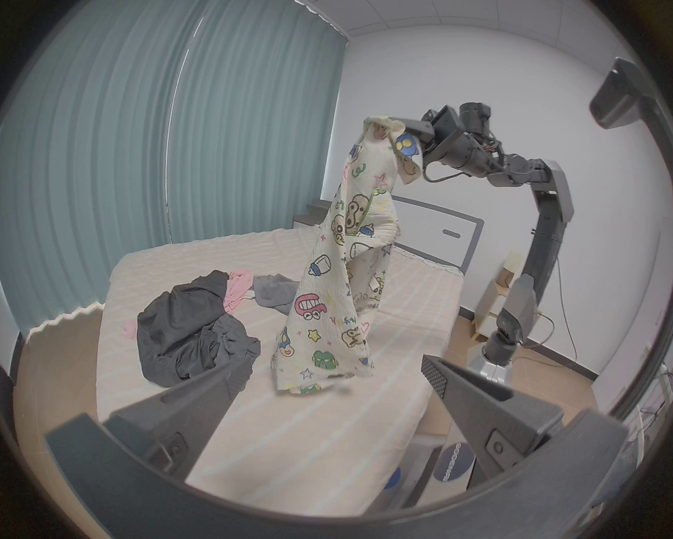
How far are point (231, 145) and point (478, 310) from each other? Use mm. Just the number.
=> 2474
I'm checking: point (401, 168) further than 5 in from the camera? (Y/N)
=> Y.
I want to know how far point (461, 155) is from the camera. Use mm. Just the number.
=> 208
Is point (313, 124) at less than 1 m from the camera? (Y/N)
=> N.
